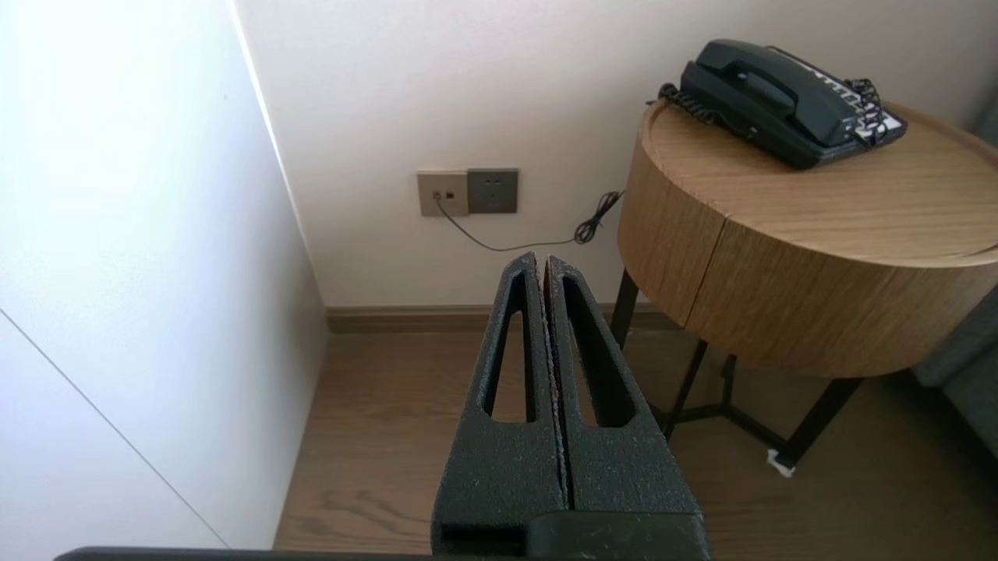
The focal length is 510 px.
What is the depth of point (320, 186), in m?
0.819
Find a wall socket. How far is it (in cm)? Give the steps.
Pixel: (445, 184)
Edges: (419, 194), (468, 194)
Apparent size = 468 - 419 = 49 px
Real size ≈ 8.4 cm
Depth = focal length · real size / apparent size = 510 · 8.4 / 49 = 87.4 cm
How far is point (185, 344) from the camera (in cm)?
54.7
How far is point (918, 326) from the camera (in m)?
0.482
